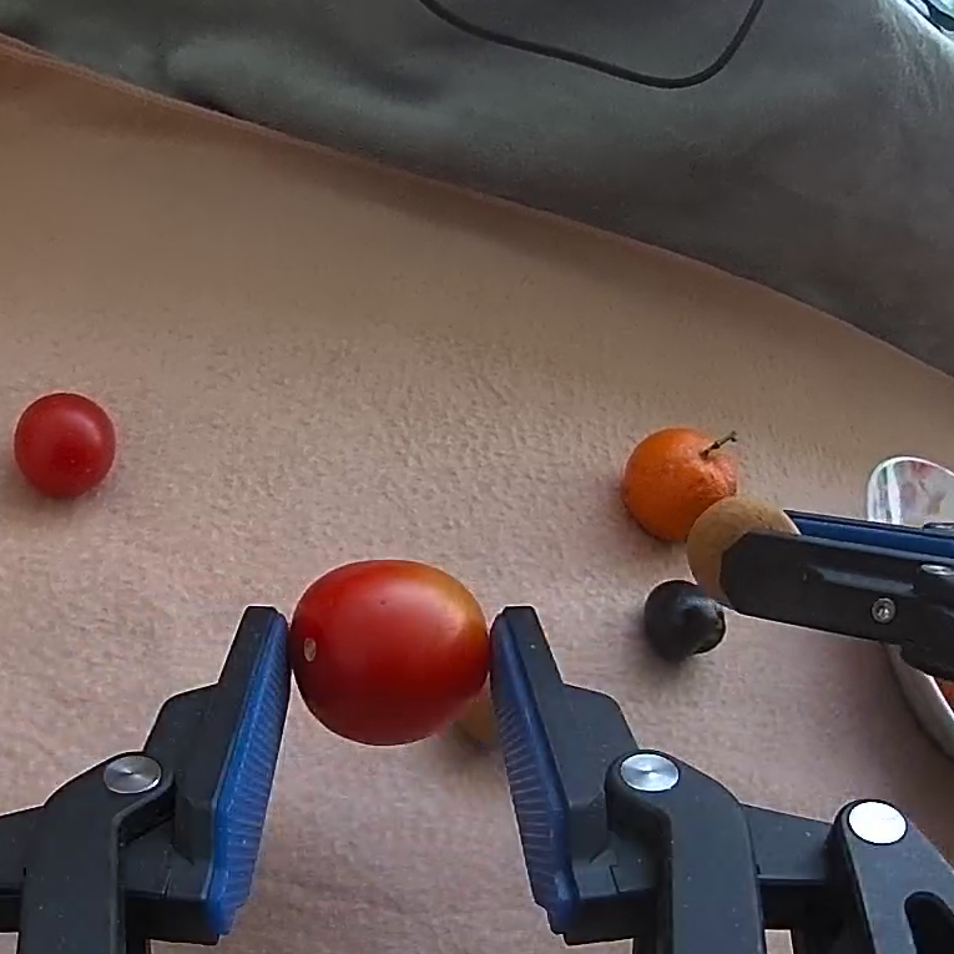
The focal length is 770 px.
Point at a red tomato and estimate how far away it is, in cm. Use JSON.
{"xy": [387, 645], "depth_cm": 11.0}
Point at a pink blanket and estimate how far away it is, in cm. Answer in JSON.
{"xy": [281, 348], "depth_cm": 23.3}
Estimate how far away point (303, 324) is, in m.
0.244
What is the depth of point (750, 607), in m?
0.149
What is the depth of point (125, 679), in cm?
14.8
